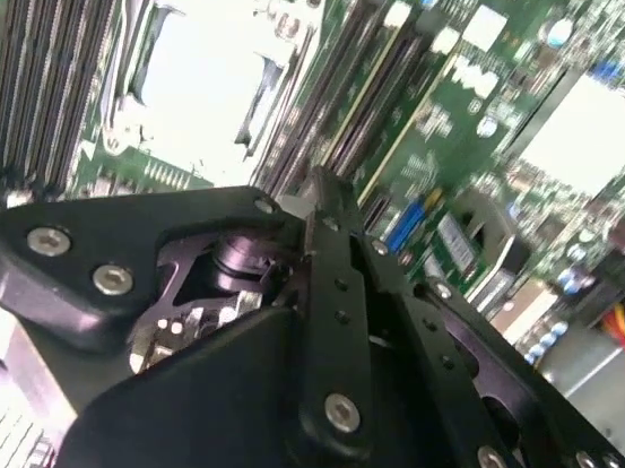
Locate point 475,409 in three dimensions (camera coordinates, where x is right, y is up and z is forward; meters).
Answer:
(0.028, -0.031, 0.080)

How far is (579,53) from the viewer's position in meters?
0.185

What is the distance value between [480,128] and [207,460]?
18.4 centimetres

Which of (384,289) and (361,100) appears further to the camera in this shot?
(361,100)

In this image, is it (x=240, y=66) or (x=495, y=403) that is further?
(x=240, y=66)

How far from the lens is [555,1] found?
17.5cm

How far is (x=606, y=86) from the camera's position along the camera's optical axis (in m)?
0.186

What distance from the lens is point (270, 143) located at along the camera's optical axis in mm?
202

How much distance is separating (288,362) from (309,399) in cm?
1.3

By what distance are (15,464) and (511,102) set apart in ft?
0.868

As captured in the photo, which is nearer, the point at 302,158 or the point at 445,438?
the point at 445,438

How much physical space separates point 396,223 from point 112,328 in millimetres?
175

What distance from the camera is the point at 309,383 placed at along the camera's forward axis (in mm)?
68

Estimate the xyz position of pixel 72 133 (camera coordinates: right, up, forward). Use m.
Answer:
(-0.110, 0.046, 0.199)

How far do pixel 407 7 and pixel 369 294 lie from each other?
10.7cm

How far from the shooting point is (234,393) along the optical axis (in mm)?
68

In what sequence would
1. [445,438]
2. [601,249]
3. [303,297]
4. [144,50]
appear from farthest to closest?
[601,249]
[144,50]
[303,297]
[445,438]

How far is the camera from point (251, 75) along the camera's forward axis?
0.597 feet

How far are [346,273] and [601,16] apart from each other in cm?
16.2

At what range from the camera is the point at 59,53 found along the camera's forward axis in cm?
17.9

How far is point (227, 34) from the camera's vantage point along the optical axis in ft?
0.569

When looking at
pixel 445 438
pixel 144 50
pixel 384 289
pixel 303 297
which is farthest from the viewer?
pixel 144 50

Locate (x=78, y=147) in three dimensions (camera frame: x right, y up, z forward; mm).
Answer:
(-110, 40, 204)
